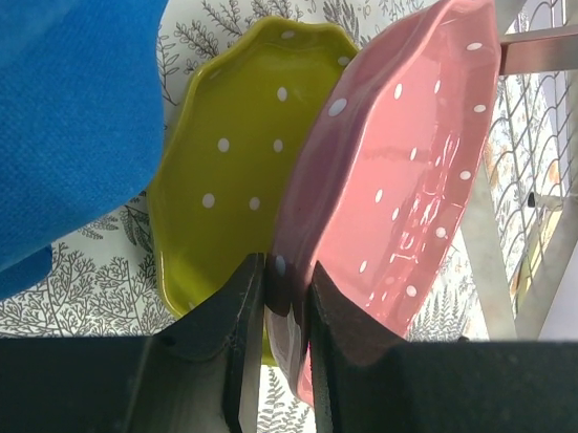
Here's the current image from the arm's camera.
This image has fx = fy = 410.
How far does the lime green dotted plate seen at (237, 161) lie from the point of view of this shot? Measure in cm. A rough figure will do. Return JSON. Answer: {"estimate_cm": 21}
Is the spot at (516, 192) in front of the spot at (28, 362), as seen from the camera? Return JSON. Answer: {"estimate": false}
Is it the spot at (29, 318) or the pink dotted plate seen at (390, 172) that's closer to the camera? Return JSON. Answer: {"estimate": "spot at (29, 318)"}
